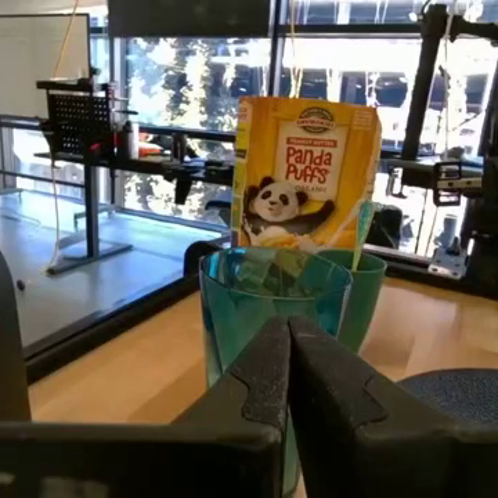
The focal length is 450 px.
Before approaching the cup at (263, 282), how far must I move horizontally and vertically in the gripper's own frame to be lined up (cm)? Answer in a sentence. It's 0.2 cm to the right and 5.0 cm down in the gripper's frame.
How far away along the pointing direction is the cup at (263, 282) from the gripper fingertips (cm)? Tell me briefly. 14.3 cm along the approach axis.
